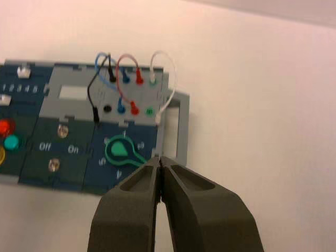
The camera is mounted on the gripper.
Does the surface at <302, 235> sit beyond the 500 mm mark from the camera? nope
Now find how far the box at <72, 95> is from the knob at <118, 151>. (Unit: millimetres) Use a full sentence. A straight line from the knob at <118, 151> to the box at <72, 95> would be 138 mm long.
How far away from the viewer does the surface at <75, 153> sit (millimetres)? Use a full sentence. The range from the camera to the surface at <75, 153> is 325 mm.
